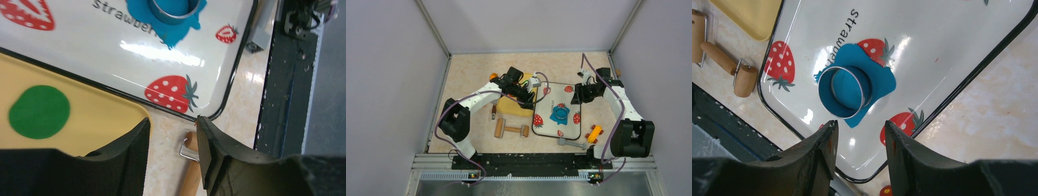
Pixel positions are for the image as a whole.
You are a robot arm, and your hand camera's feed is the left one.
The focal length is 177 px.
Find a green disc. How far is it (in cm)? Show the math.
Location: (39, 110)
Edges: (22, 135), (59, 90)
Size in the image = sqrt((59 - 22)**2 + (135 - 90)**2) = 58 px
Real size ~ 6.7 cm
Depth = focal length * real size / size in the image = 177 * 6.7 / 58 = 20.4 cm
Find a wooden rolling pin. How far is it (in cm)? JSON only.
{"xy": [189, 171], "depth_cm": 26.8}
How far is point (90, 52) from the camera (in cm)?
23.2
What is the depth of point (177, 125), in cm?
27.7
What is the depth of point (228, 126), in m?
0.31
